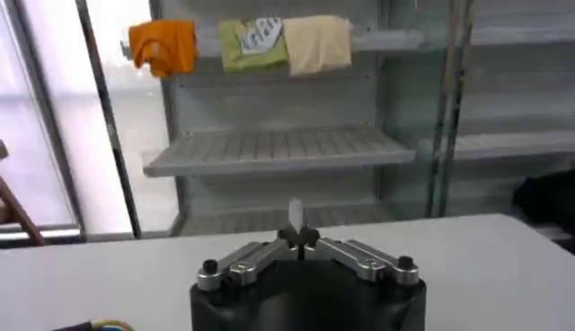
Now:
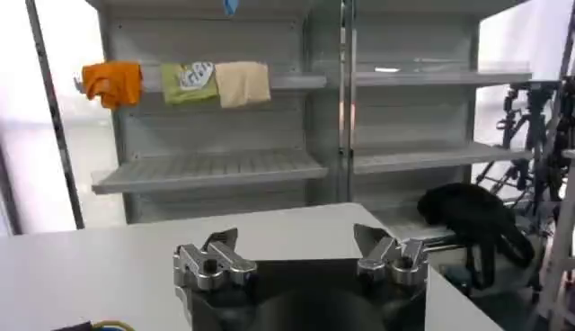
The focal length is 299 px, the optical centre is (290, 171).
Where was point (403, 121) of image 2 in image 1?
[502, 93]
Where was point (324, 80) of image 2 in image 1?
[421, 39]
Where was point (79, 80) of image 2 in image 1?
[126, 44]
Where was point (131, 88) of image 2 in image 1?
[184, 53]
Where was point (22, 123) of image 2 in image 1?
[74, 96]
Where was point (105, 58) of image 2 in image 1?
[153, 17]
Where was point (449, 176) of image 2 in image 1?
[555, 162]
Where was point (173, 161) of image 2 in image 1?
[228, 139]
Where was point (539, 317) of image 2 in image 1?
out of view
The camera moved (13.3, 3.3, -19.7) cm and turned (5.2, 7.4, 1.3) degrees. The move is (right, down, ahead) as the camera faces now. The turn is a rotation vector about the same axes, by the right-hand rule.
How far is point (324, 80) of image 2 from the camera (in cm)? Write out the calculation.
Same point in image 1: (421, 39)
Lens distortion: small
Without the rotation = (421, 39) rotated by (-5.2, -7.4, -1.3) degrees = (371, 73)
Parallax in x = 371 − 324 = 47 px
Pixels from centre = 371 − 290 = 81 px
Depth = (focal length × move right − pixels from centre × move ahead) ÷ parallax = (299 × 13.3 − 81 × (-19.7)) ÷ 47 = (3976.7 − (-1595.7)) ÷ 47 = 5572.4 ÷ 47 = 118.6 cm
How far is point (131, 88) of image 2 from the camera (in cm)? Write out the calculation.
Same point in image 1: (184, 53)
Lens distortion: small
Without the rotation = (184, 53) rotated by (-5.2, -7.4, -1.3) degrees = (140, 81)
Parallax in x = 140 − 131 = 9 px, too small to triangulate
Depth ≈ 102.8 cm
